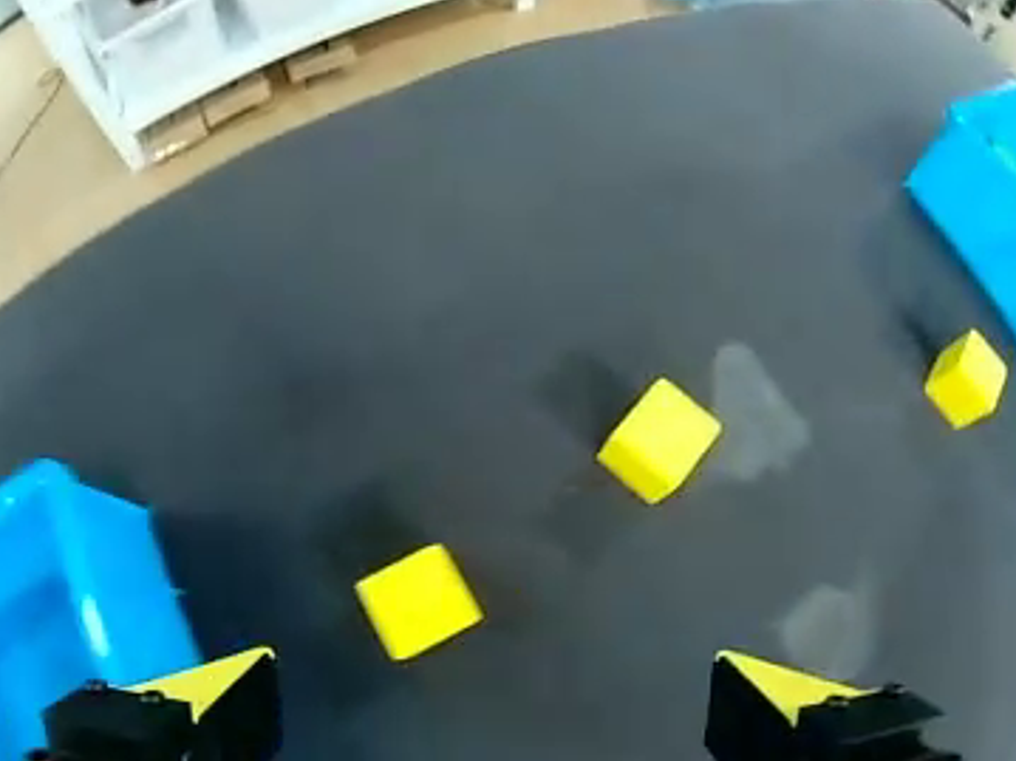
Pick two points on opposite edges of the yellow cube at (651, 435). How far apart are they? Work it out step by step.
True size ≈ 3.0 cm
Edges: (627, 417), (692, 468)
Size in the image = √((692 - 627)² + (468 - 417)²) = 83 px
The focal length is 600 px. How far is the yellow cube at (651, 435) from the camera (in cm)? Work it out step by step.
Depth = focal length · true size / size in the image = 600 · 3.0 / 83 = 21.7 cm
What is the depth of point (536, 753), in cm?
20.4
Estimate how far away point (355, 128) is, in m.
0.285
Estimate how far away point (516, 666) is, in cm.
21.3
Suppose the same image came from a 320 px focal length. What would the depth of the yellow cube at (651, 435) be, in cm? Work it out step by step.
Depth = focal length · true size / size in the image = 320 · 3.0 / 83 = 11.6 cm
